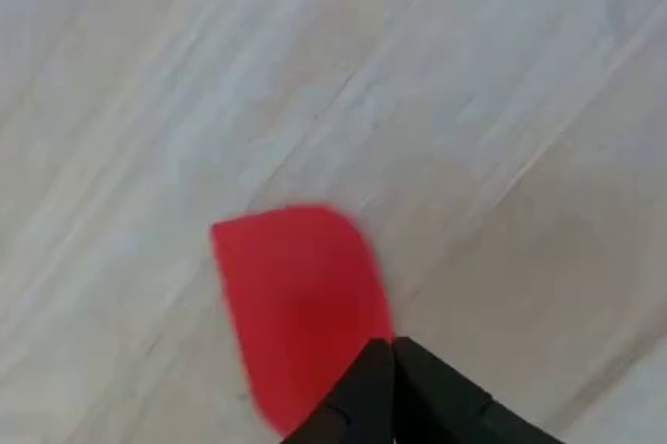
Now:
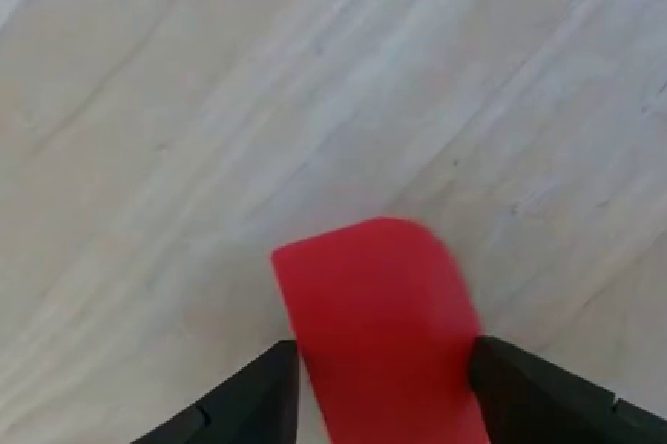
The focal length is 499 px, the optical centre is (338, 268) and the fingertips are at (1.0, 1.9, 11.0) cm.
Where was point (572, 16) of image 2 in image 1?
[389, 35]
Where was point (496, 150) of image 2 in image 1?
[326, 164]
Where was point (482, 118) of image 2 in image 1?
[313, 137]
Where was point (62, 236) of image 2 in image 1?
out of view
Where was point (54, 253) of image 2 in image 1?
out of view
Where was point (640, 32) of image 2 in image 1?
[442, 55]
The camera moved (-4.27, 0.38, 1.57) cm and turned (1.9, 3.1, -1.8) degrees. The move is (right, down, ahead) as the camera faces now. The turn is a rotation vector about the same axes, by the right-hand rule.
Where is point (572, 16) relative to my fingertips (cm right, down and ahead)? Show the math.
In image 1: (389, 35)
Lens distortion: small
With the camera's turn undone = (389, 35) rotated by (-1.9, -3.1, 1.8) degrees = (368, 57)
Shift in x = 368 - 572 = -204 px
Pixels from centre = 368 - 338 = 30 px
Depth = (focal length * move right - pixels from centre * move ahead) / shift = (499 * (-4.27) - 30 * 1.57) / (-204) = (-2130.73 - 47.1) / (-204) = -2177.83 / (-204) = 10.7 cm
Right of the camera = (x - centre x) * depth / focal length = (572 - 338) * 10.7 / 499 = 5.0 cm
Down from the camera = (y - centre y) * depth / focal length = (16 - 268) * 10.7 / 499 = -5.4 cm
From the fingertips = (right, down, depth) - fingertips = (5.0, -5.4, 10.7) - (1.0, 1.9, 11.0) = (4.0, -7.3, -0.3) cm
If I closed now, would that point be between the fingertips? no
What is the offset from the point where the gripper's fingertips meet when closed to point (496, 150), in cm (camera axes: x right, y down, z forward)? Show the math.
In image 1: (326, 164)
Lens distortion: small
With the camera's turn undone = (326, 164) rotated by (-1.9, -3.1, 1.8) degrees = (302, 180)
Shift in x = 302 - 496 = -194 px
Pixels from centre = 302 - 338 = -36 px
Depth = (focal length * move right - pixels from centre * move ahead) / shift = (499 * (-4.27) - (-36) * 1.57) / (-194) = (-2130.73 - (-56.52)) / (-194) = -2074.21 / (-194) = 10.7 cm
Right of the camera = (x - centre x) * depth / focal length = (496 - 338) * 10.7 / 499 = 3.4 cm
Down from the camera = (y - centre y) * depth / focal length = (150 - 268) * 10.7 / 499 = -2.5 cm
From the fingertips = (right, down, depth) - fingertips = (3.4, -2.5, 10.7) - (1.0, 1.9, 11.0) = (2.4, -4.4, -0.3) cm
If I closed now, would that point be between the fingertips? no
